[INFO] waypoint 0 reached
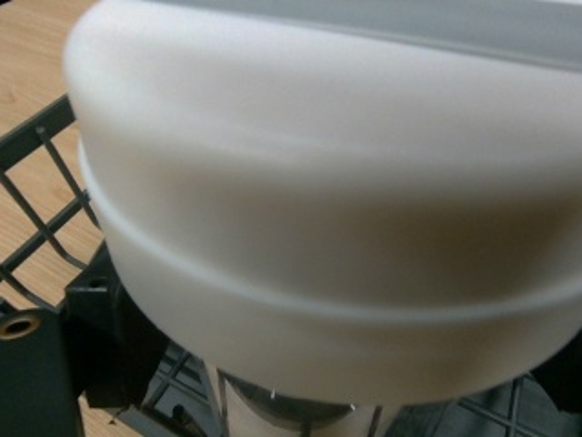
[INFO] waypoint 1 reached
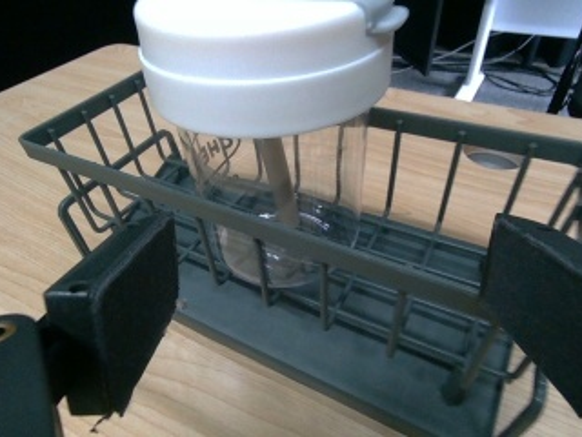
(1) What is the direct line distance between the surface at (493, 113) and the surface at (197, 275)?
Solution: Roughly 31.5 cm in a straight line.
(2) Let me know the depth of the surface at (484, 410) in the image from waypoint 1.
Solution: Maybe 16.1 cm.
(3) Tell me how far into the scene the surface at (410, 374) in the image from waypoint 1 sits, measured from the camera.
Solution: It's 17.4 cm away.
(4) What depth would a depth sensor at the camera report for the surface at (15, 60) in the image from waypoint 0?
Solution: The surface at (15, 60) in the image from waypoint 0 sits about 35.5 cm away.
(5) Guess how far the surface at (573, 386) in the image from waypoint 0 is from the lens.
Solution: Roughly 7.2 cm.
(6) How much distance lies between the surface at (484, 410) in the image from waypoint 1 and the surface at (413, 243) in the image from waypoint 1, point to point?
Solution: Around 8.4 cm.
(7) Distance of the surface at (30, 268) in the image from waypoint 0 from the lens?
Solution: I'd estimate 21.6 cm.
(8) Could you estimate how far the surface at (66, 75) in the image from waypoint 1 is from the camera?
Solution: That's 51.3 cm.
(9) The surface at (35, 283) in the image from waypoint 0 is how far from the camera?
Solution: About 21.1 cm from the camera.
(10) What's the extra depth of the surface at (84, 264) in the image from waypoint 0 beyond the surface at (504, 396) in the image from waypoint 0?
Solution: Around 4.4 cm, I think.
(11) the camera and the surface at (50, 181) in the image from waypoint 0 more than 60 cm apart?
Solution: Nope.
